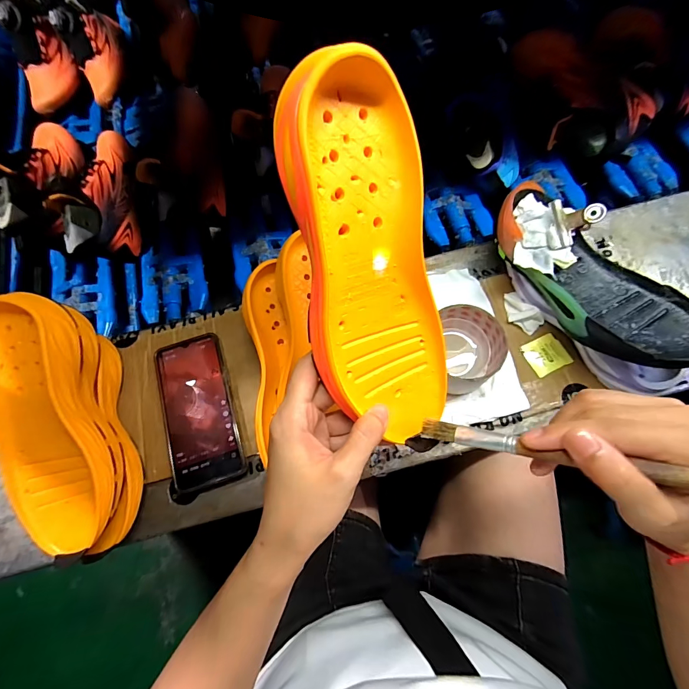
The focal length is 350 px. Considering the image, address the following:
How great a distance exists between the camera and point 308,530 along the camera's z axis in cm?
20.1

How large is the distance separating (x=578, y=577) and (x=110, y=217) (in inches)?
31.36

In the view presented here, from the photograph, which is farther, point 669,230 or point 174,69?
point 174,69

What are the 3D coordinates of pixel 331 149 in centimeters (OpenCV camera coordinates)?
(-0.7, -10.8, 19.6)

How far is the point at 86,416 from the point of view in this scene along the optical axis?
332 millimetres

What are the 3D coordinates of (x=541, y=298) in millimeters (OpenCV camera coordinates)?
(218, -51, 390)

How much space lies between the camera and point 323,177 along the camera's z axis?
0.196 m

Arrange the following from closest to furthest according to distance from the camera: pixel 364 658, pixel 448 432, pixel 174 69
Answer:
pixel 448 432
pixel 364 658
pixel 174 69

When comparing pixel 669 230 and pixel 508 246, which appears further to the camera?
pixel 669 230

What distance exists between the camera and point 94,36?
0.612 m

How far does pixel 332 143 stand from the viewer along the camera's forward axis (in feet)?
0.641

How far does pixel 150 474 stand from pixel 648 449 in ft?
1.412

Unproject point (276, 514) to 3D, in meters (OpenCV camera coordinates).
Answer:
(-0.040, 0.101, 0.209)

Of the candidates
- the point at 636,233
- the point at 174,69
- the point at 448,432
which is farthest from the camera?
the point at 174,69

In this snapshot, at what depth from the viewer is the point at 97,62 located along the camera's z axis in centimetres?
61.4

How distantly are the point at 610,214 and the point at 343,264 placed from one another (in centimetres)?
45.4

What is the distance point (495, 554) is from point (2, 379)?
536 mm

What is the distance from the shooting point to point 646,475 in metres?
0.182

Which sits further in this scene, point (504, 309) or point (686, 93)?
point (686, 93)

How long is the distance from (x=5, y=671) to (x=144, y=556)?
449 mm

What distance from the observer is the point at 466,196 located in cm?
52.7

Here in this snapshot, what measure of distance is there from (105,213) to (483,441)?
562 millimetres

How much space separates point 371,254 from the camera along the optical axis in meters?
0.221
